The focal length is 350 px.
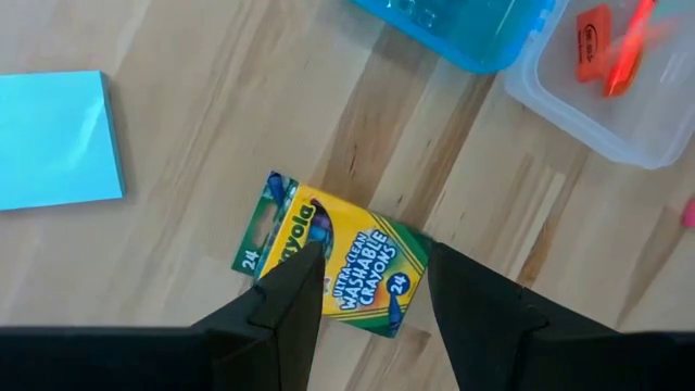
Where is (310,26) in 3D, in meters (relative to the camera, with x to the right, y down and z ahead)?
(-0.027, -0.114, 0.232)

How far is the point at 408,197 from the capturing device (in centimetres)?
25.8

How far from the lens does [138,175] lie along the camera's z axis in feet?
0.741

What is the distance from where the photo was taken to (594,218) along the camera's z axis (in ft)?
0.943

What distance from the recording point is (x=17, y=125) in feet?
0.669

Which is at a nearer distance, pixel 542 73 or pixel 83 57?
pixel 83 57

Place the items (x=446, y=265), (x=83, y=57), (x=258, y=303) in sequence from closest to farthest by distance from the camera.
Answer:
(x=258, y=303) → (x=446, y=265) → (x=83, y=57)

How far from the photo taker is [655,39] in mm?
273

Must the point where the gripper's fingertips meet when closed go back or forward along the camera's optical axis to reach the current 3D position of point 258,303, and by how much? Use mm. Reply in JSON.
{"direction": "back", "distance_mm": 44}

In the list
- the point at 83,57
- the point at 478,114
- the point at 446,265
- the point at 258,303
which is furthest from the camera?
the point at 478,114

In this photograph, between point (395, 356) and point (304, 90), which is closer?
point (304, 90)

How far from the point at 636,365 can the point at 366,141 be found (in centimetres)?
21.8

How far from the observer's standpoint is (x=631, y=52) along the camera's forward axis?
0.866 feet

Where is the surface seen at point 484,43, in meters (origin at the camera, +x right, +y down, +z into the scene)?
(0.097, -0.111, 0.250)

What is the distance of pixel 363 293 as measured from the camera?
0.231 meters

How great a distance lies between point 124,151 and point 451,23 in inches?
9.24

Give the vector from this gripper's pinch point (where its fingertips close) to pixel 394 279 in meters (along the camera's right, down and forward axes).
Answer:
(0.019, 0.034, 0.124)

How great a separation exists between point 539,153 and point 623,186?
85mm

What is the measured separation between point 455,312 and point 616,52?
288 mm

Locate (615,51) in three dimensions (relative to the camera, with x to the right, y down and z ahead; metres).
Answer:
(0.202, -0.112, 0.265)

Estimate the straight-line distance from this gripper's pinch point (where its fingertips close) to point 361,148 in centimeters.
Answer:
14.9

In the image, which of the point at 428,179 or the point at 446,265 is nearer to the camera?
the point at 446,265

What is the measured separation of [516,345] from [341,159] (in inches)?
7.73

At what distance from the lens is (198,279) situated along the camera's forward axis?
24.0 cm

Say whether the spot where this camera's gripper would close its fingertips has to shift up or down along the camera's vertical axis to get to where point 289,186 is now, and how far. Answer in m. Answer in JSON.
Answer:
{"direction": "up", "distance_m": 0.028}

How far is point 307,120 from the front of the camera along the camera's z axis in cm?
24.0
